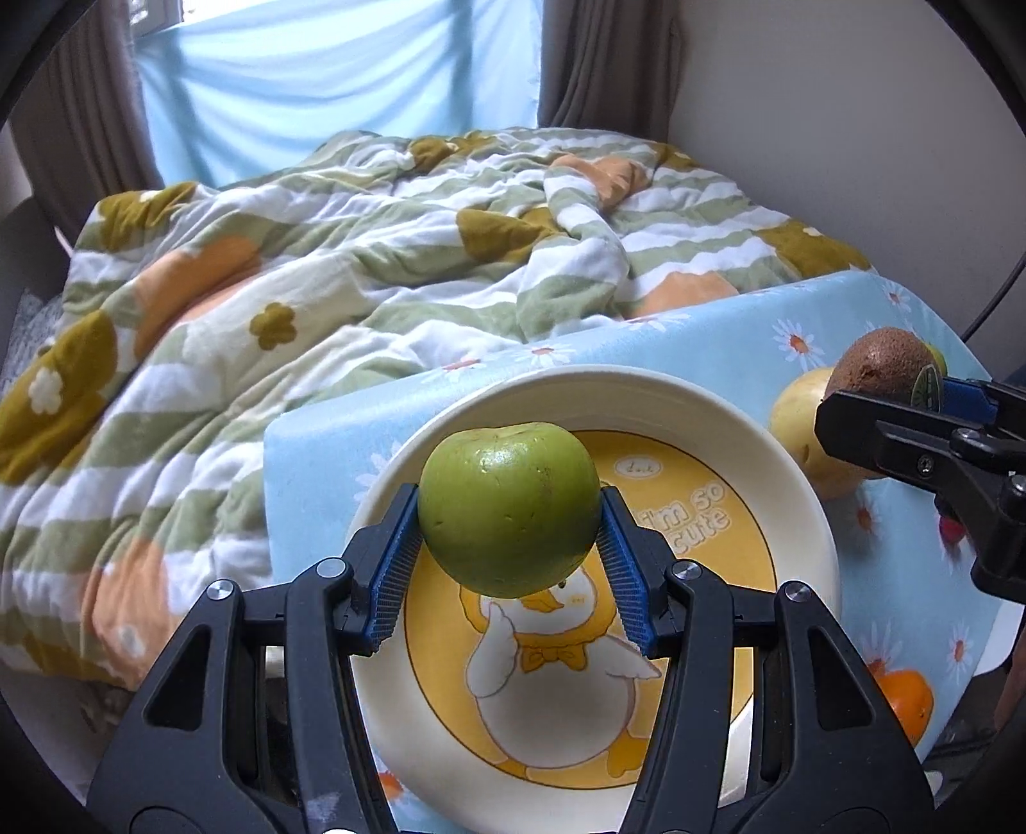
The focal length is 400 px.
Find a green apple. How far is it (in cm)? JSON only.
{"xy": [511, 502], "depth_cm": 8.9}
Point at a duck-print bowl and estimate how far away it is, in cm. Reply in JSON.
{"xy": [514, 713], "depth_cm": 11.1}
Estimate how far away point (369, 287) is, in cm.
51.2
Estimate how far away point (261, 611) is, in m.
0.061
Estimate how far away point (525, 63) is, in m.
1.027
